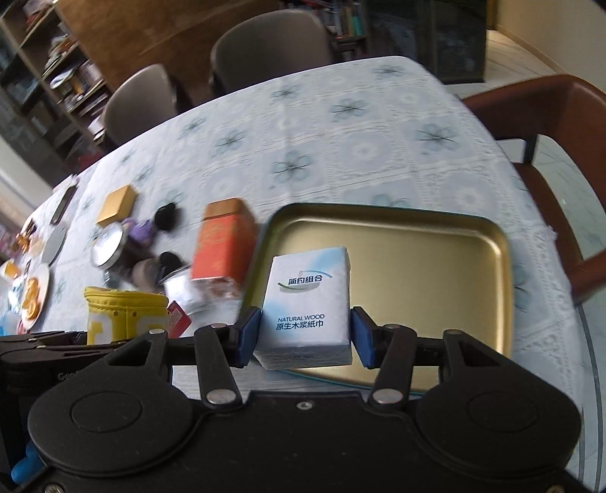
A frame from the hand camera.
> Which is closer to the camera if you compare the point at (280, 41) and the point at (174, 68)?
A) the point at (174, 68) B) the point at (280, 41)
B)
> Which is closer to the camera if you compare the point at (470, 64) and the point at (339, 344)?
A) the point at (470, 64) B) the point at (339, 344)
B)
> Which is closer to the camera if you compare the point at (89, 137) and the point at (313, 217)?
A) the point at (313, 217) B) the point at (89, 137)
A)
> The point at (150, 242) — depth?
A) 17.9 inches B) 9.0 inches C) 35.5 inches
A)
